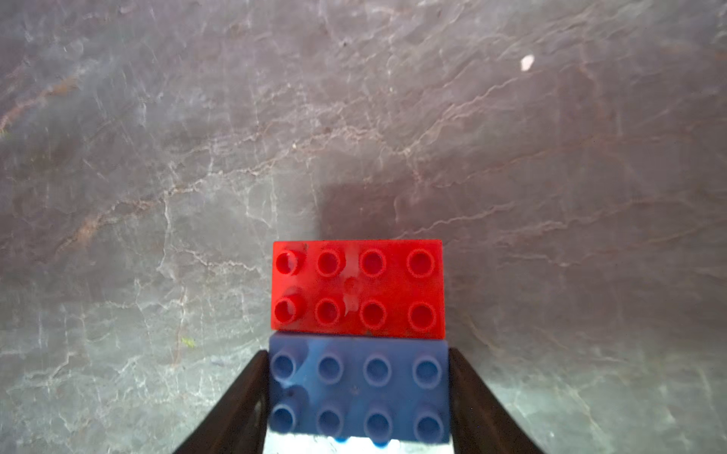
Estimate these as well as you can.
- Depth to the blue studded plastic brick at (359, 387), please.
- 8.4 centimeters
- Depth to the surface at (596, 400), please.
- 10.8 centimeters
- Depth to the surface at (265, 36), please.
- 15.1 centimeters
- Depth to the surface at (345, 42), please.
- 14.2 centimeters
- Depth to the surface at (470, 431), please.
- 7.4 centimeters
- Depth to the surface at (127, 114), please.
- 16.5 centimeters
